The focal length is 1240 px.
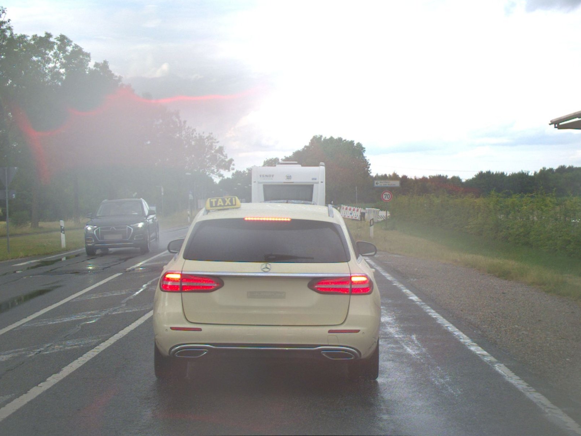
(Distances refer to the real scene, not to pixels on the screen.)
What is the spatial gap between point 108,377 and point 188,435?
7.34ft

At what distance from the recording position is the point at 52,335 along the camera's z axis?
14048 mm

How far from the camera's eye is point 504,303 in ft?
63.7

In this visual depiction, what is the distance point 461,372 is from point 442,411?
80.4 inches

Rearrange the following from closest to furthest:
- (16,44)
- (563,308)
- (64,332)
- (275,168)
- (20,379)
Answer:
(20,379)
(64,332)
(563,308)
(275,168)
(16,44)

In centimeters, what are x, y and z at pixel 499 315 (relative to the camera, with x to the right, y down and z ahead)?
(291, 134, 1728)

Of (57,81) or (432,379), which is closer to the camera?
(432,379)

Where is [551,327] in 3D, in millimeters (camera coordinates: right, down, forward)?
(3406, 1423, 16197)

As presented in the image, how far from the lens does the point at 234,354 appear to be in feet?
29.8

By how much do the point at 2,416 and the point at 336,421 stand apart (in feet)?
7.65

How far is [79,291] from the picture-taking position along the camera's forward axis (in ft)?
68.5

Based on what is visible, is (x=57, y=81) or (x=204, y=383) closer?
(x=204, y=383)

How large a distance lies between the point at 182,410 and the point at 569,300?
12.8m

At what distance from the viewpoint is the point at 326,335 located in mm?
9168

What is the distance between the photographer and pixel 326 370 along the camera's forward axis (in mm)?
9133

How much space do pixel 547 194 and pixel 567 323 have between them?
75.4 feet

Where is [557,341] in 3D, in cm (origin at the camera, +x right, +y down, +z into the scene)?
(315, 145, 1466)

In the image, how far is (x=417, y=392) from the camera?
30.7ft

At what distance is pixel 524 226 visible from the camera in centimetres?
4259

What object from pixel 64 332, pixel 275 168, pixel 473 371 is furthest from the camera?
pixel 275 168

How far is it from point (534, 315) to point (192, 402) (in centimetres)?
935

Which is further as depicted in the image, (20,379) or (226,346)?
(20,379)

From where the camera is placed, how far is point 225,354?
9.13 metres
